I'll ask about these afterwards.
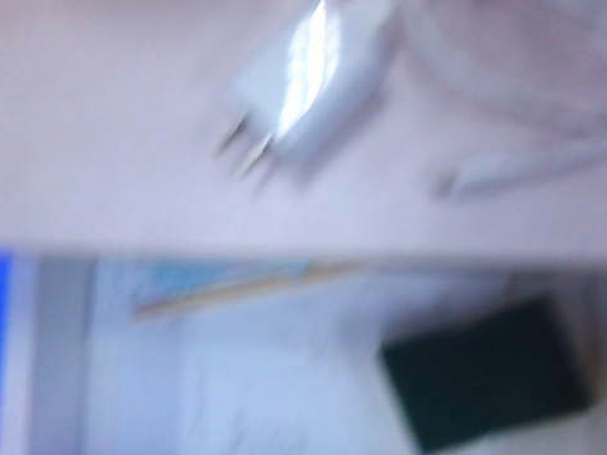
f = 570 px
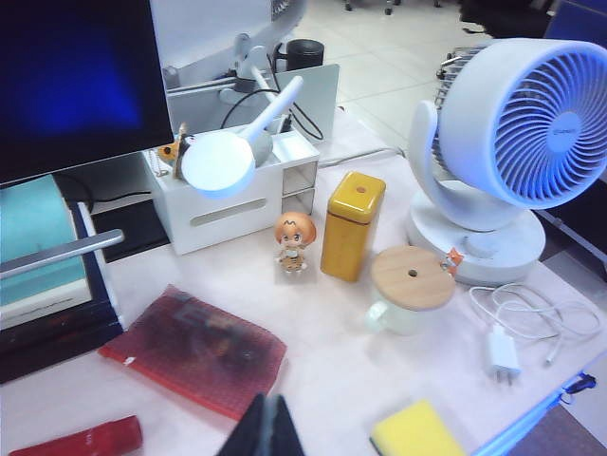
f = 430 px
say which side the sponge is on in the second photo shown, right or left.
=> right
